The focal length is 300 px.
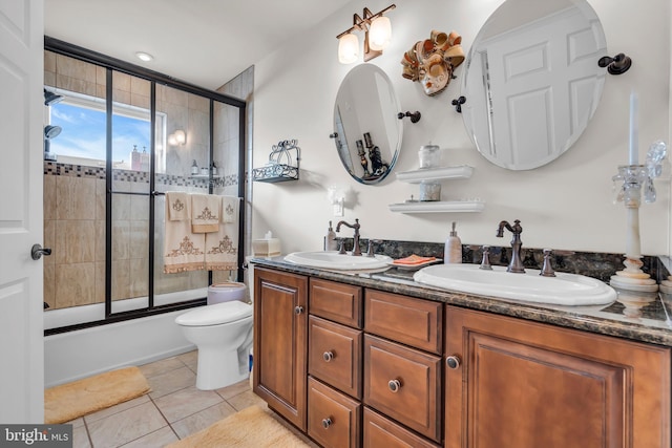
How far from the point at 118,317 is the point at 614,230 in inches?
118

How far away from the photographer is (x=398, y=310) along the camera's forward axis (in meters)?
1.05

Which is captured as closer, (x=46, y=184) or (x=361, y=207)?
(x=361, y=207)

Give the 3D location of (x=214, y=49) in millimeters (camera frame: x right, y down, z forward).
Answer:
(-1020, -1466, 2562)

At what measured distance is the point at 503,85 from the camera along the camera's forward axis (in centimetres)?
136

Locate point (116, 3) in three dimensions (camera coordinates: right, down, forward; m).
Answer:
(-1.45, -1.45, 2.01)

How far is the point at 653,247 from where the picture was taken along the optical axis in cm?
104

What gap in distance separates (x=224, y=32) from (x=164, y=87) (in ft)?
2.84

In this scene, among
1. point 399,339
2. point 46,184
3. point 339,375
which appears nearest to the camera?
point 399,339

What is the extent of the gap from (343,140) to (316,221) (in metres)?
0.61

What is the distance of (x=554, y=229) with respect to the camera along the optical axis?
123cm

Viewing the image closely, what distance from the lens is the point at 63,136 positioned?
2.56 m

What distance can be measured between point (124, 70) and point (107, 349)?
2077 mm

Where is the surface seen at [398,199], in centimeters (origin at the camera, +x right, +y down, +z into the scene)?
(36, -14, 174)

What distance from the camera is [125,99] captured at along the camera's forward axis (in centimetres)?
274

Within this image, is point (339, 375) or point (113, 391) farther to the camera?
point (113, 391)

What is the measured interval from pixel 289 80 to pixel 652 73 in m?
2.12

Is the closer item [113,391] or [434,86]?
[434,86]

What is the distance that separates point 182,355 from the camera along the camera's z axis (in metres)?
2.54

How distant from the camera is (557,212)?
1226 mm

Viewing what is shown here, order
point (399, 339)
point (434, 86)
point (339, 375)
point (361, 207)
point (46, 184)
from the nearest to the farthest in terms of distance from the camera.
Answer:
1. point (399, 339)
2. point (339, 375)
3. point (434, 86)
4. point (361, 207)
5. point (46, 184)

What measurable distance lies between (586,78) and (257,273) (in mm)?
1700

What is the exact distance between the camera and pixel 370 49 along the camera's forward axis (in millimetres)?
1860
